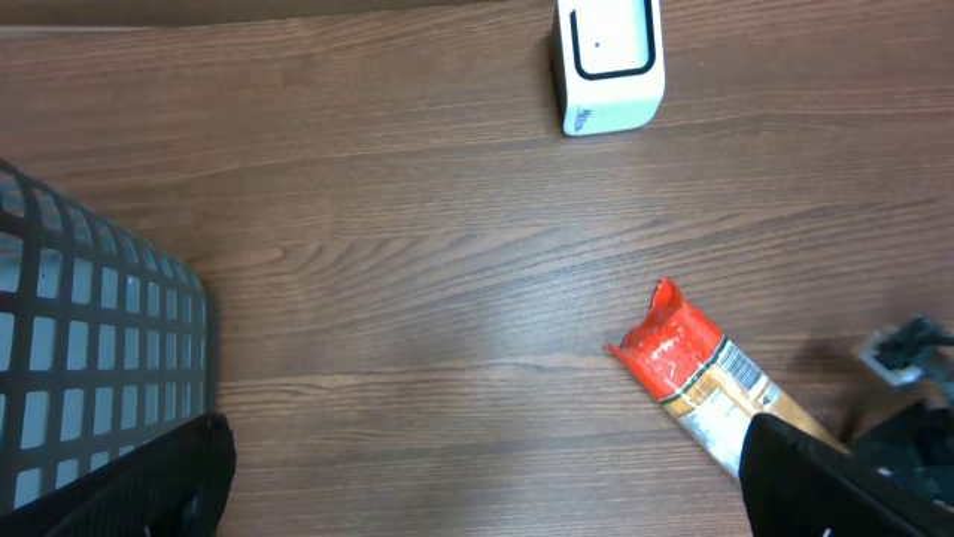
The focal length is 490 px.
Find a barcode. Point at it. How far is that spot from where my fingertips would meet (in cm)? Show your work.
Where the fingertips would meet: at (476, 441), depth ≈ 9.5 cm
Barcode: at (734, 363), depth ≈ 41.0 cm
Ahead = object depth - fingertip depth = 41.0 - 9.5 = 31.5 cm
Right of the fingertips ≈ 21.7 cm
Down from the fingertips ≈ 4.5 cm
Total distance = sqrt(ahead^2 + right^2 + down^2) = sqrt(31.5^2 + 21.7^2 + 4.5^2) = 38.5 cm
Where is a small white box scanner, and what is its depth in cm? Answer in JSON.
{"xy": [607, 30], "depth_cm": 42.5}
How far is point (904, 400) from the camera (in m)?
0.433
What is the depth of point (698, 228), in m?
0.469
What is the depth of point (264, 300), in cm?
45.9
